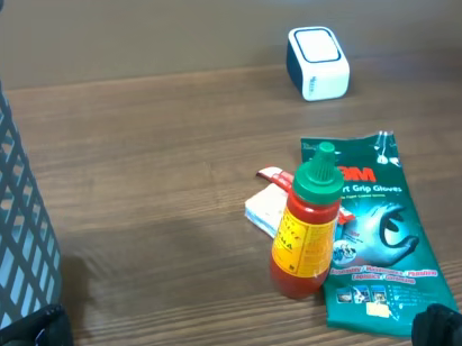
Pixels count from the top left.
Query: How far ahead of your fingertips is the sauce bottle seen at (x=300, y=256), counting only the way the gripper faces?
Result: Roughly 20.3 centimeters
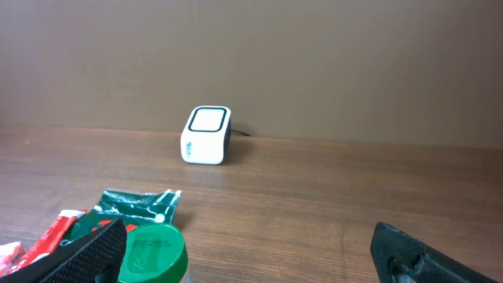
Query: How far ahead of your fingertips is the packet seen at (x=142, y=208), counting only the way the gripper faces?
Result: Roughly 21.8 centimeters
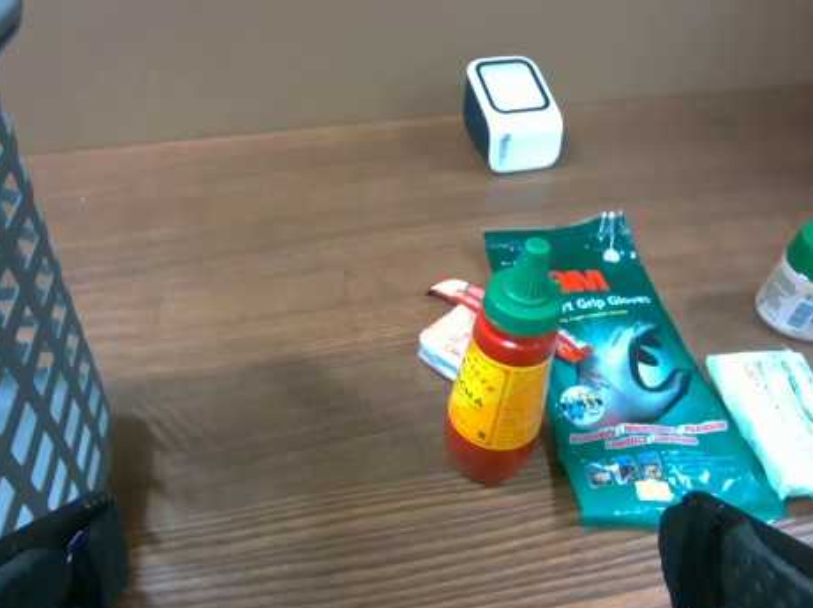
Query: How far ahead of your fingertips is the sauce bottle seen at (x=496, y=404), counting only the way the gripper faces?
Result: Roughly 20.1 centimeters
